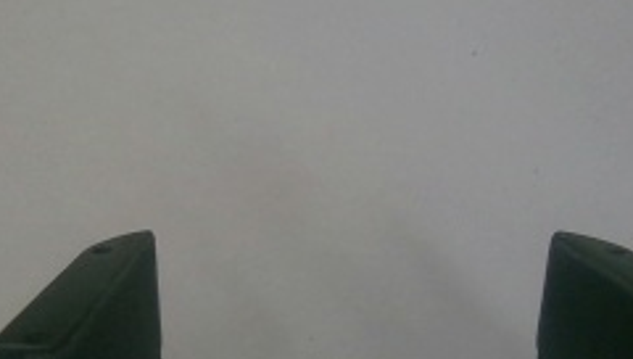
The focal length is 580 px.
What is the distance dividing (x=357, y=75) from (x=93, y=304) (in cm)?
19.3

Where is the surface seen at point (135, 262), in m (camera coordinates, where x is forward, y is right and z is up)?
(0.087, -0.028, -0.013)

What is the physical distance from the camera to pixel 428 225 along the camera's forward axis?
0.214 metres

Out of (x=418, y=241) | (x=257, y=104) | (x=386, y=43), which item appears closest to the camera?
(x=418, y=241)

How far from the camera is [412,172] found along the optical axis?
0.741 ft

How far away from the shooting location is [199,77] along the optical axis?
0.785ft

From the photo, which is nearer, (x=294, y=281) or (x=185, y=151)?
(x=294, y=281)

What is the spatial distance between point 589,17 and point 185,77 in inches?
7.70

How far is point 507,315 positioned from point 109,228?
5.58 inches

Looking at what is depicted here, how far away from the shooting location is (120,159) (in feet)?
0.698

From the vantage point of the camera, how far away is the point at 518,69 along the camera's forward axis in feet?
0.866

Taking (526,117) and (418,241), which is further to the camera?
(526,117)

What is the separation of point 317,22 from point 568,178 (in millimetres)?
126

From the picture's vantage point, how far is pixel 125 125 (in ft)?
0.726

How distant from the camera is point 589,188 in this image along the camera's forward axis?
0.233 meters

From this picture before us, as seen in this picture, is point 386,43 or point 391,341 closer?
point 391,341

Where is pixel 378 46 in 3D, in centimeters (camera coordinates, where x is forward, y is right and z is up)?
(26.2, 2.7, 5.9)

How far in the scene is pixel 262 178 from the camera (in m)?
0.216

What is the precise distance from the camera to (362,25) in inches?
10.53

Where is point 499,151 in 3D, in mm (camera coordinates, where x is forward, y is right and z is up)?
(237, 74, 11)

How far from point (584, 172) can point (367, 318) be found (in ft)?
0.370

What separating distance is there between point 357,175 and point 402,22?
89 millimetres

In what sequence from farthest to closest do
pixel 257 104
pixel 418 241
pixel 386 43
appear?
pixel 386 43
pixel 257 104
pixel 418 241
